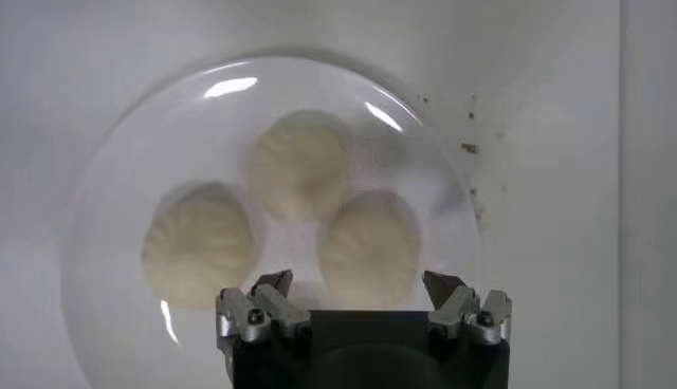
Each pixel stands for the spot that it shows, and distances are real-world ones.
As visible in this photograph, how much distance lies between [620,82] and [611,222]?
0.130 metres

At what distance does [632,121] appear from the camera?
318mm

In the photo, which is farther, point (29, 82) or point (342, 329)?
point (29, 82)

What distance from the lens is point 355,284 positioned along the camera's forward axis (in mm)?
282

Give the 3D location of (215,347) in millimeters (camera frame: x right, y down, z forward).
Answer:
(-101, 120, 273)

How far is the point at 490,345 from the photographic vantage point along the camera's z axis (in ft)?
0.470

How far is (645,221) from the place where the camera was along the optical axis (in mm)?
312

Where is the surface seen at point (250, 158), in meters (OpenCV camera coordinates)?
(-0.074, -0.030, 0.277)

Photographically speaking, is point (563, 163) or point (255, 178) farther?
point (563, 163)

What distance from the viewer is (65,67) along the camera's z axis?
0.894 feet

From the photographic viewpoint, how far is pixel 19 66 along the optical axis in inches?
10.62

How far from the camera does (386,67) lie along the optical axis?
29.8 centimetres

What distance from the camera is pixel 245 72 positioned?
25.6 centimetres

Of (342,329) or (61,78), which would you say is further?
(61,78)

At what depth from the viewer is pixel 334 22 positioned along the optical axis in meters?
0.294

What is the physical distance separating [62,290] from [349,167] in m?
0.237

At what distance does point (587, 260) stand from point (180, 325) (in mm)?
354

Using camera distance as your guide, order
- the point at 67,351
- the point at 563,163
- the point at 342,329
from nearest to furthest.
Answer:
the point at 342,329, the point at 67,351, the point at 563,163

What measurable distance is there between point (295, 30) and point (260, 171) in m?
0.124

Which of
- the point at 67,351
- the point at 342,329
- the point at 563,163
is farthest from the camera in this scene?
the point at 563,163

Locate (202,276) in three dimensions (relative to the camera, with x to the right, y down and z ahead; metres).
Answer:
(-0.107, 0.061, 0.264)

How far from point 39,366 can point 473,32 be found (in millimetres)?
445

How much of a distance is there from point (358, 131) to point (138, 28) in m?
0.198
